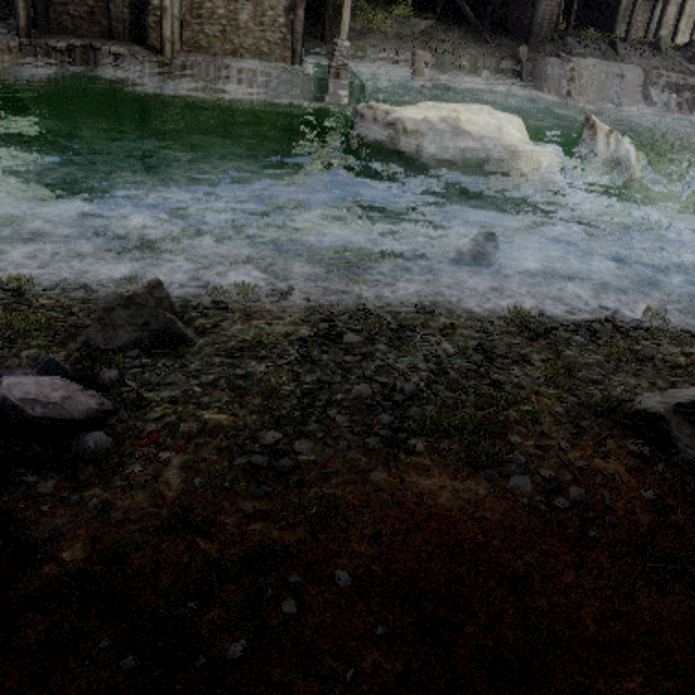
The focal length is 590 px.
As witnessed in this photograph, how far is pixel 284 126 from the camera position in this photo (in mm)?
20097

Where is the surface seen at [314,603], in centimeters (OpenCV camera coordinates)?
(-18, 153, 394)

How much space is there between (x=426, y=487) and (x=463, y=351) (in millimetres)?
2991

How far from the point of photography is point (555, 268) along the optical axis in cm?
1165

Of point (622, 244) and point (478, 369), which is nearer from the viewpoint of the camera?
point (478, 369)

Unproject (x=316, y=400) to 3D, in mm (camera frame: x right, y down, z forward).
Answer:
(-299, 518, 6265)

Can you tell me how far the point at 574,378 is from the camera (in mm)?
6873

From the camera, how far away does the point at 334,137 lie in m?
19.7

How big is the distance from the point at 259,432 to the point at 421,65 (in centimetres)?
2685

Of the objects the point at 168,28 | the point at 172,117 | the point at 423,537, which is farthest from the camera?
the point at 168,28

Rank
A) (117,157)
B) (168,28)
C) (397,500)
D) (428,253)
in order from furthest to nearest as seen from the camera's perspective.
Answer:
(168,28)
(117,157)
(428,253)
(397,500)

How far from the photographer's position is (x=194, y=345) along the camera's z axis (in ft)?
24.2

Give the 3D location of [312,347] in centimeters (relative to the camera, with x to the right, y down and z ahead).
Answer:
(-41, -3, 749)

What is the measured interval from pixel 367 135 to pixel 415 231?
621cm

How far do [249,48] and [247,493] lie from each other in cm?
2370

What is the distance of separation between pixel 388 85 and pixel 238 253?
18.2m

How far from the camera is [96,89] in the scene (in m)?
21.1

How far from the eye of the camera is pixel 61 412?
17.8ft

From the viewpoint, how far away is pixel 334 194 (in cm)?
1507

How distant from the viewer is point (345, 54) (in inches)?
883

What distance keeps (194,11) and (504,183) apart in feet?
49.8

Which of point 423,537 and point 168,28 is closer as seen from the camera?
point 423,537

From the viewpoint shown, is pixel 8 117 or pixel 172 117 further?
pixel 172 117
